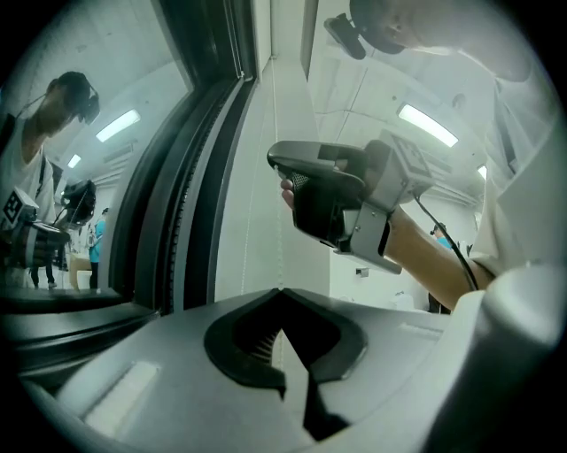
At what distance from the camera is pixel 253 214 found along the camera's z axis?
0.28 metres

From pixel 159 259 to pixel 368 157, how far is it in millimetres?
308

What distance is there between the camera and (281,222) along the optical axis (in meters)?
0.27

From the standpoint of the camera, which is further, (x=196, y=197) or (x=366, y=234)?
(x=196, y=197)

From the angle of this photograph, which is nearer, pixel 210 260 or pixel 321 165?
pixel 321 165

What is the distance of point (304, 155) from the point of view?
0.12 m

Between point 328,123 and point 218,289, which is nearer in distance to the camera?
point 218,289

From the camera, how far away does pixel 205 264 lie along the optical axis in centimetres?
21.5

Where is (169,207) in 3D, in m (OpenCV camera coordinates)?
(-0.192, -0.030, 0.189)

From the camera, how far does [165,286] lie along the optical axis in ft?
0.52

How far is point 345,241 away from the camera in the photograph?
11.6 centimetres

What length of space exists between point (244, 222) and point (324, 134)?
1.91 m

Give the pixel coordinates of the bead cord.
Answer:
(279,239)

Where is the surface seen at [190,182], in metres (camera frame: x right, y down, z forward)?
(-0.162, -0.075, 0.206)

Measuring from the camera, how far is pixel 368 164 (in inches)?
4.10

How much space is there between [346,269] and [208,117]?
6.749ft

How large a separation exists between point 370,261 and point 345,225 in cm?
4.0

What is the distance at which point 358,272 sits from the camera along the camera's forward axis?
1.71 metres
